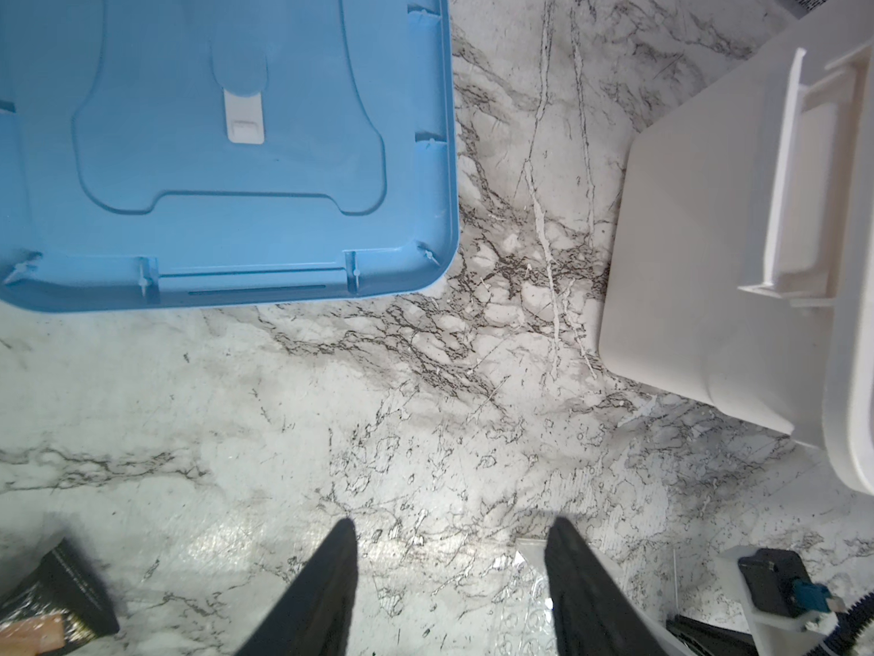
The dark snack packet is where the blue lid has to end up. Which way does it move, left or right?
left

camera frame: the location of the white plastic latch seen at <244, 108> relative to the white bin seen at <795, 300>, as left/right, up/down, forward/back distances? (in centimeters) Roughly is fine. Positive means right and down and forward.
(-27, -10, 5)

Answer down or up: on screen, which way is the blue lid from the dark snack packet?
up

